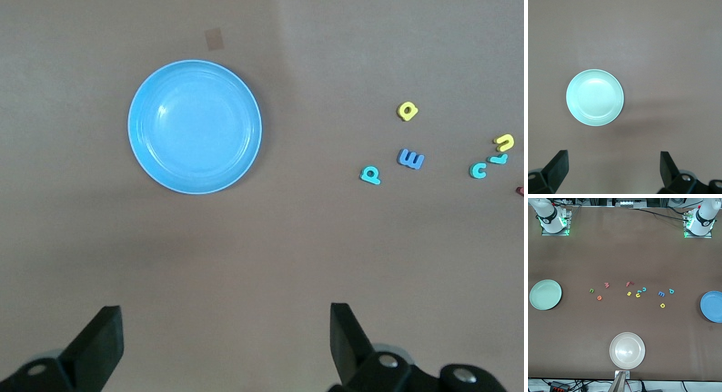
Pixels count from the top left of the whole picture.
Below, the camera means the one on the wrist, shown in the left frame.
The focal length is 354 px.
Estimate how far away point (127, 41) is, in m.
0.520
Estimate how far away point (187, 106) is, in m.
0.532
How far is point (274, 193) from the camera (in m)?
0.563
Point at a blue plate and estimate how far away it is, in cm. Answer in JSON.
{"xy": [196, 127], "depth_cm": 53.8}
